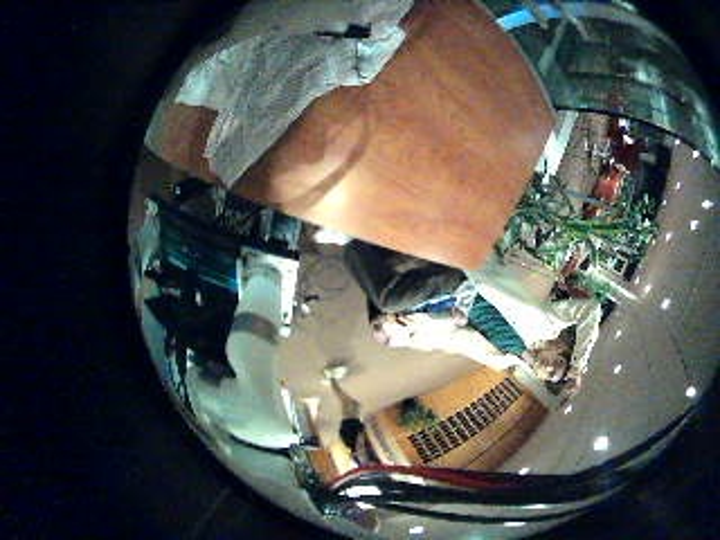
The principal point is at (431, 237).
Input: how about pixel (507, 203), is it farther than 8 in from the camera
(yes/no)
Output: Yes.
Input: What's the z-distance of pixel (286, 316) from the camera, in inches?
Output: 12.2 in.
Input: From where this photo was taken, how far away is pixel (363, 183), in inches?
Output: 10.2 in.
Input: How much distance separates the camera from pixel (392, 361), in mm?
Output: 1907 mm.
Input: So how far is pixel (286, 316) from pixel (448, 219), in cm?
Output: 46.8 cm.
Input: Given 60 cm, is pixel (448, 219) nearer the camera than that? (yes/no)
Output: Yes.
